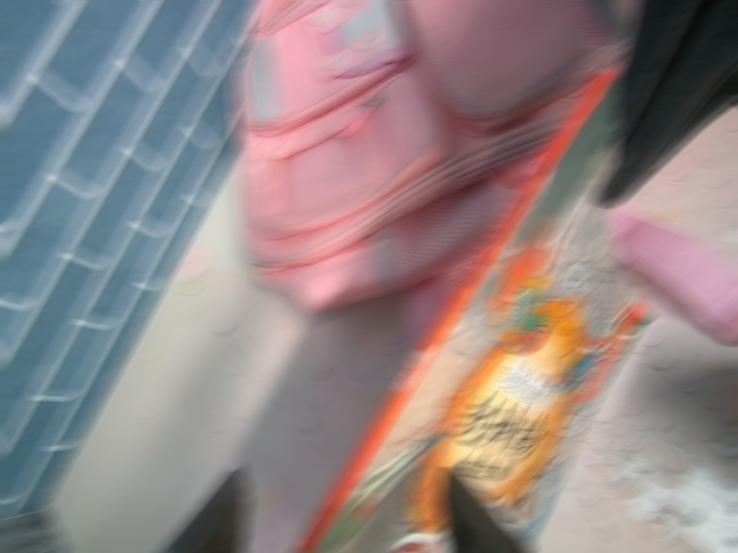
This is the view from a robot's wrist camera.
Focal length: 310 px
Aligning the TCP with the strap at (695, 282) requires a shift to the right.
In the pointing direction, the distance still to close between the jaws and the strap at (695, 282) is 10 centimeters.
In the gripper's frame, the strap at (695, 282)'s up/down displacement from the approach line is 2 centimeters up.
